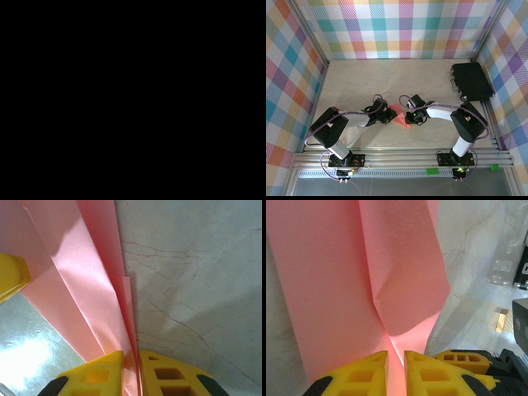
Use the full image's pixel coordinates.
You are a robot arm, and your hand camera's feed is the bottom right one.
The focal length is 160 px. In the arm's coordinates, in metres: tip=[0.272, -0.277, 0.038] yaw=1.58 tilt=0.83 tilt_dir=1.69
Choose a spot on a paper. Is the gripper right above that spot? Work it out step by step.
Paper: at (348, 281)
Where the gripper would land: (374, 345)
Offset right in the picture ≈ -0.014 m
Offset up in the picture ≈ 0.046 m
Picture right, in the arm's axes = (cos(yaw), sin(yaw)) = (cos(1.58), sin(1.58)) = (-0.009, 1.000)
Picture up, in the arm's axes = (-sin(yaw), cos(yaw)) = (-1.000, -0.009)
Move = offset right · picture right + offset up · picture up = -0.014 · (-0.009, 1.000) + 0.046 · (-1.000, -0.009) = (-0.046, -0.014) m
Target = tip + move = (0.272, -0.277) + (-0.046, -0.014) = (0.226, -0.291) m
Length of the move = √((-0.046)² + (-0.014)²) = 0.048 m
Lined up (within 0.02 m)? 0.048 ≥ 0.02, so no
